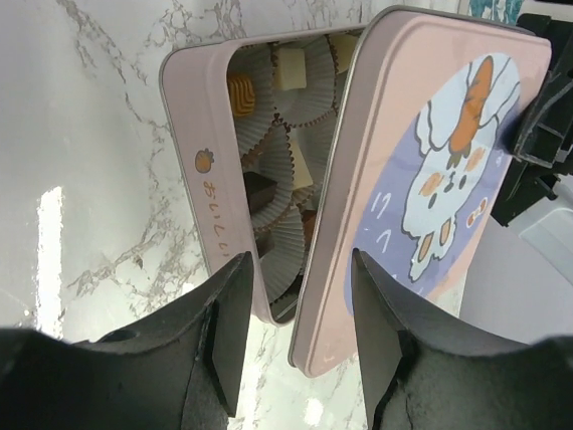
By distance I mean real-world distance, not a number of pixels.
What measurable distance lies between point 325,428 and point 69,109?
42.6cm

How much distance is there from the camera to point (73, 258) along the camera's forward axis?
213mm

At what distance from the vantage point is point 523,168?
1.144 feet

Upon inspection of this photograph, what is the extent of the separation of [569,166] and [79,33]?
15.04 inches

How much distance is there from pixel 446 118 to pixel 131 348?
0.513 ft

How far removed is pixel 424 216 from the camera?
0.665 ft

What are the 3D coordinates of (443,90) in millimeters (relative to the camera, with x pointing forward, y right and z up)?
(157, 64, 51)

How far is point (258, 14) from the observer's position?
0.897ft

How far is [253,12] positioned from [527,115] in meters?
0.19

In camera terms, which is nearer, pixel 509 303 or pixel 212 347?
pixel 212 347

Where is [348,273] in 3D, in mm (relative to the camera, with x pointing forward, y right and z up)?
(173, 27, -26)

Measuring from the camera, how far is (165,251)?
0.25 metres

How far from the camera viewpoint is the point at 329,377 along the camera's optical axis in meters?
0.44

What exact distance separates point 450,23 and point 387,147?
0.164 ft

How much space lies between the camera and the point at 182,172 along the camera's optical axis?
25.1cm

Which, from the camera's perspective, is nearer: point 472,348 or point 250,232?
point 472,348

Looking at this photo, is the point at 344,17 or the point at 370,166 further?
the point at 344,17

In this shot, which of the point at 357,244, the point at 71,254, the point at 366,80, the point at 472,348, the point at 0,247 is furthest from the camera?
the point at 71,254

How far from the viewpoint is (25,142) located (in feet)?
0.61

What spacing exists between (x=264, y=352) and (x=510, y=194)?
272mm

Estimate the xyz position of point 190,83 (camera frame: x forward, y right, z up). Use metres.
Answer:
(0.212, -0.051, 0.070)

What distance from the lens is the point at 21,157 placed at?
0.612ft

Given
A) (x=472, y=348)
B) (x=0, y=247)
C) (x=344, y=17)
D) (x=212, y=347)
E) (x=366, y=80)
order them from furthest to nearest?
(x=344, y=17)
(x=0, y=247)
(x=366, y=80)
(x=212, y=347)
(x=472, y=348)
